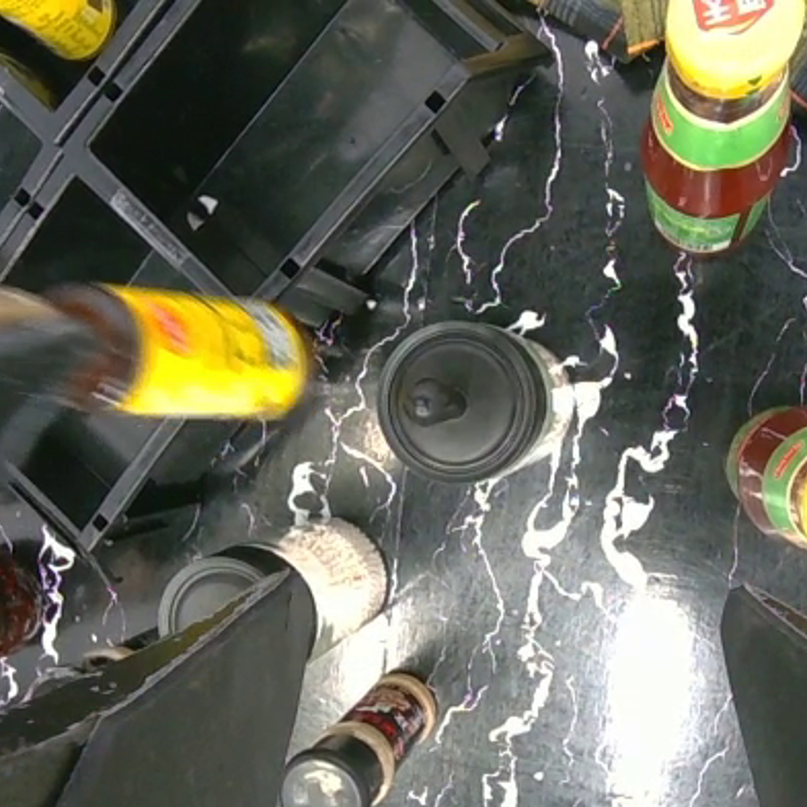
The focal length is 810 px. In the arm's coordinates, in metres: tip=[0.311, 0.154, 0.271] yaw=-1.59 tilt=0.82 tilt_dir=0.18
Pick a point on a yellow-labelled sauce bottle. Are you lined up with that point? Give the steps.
Yellow-labelled sauce bottle: pixel (183, 354)
Going straight down, the gripper lands at: (621, 505)
Error right in the picture ~ -0.115 m
Error up in the picture ~ 0.057 m
Picture right, in the arm's axes = (cos(yaw), sin(yaw)) = (cos(-1.59), sin(-1.59)) = (-0.019, -1.000)
Picture up, in the arm's axes = (-sin(yaw), cos(yaw)) = (1.000, -0.019)
Move = error right * picture right + error up * picture up = -0.115 * (-0.019, -1.000) + 0.057 * (1.000, -0.019) = (0.059, 0.114) m
Goal = tip + move = (0.311, 0.154) + (0.059, 0.114) = (0.370, 0.268) m
Distance to move = sqrt(0.059**2 + 0.114**2) = 0.128 m
Lined up (within 0.02 m)? 0.128 >= 0.02, so no
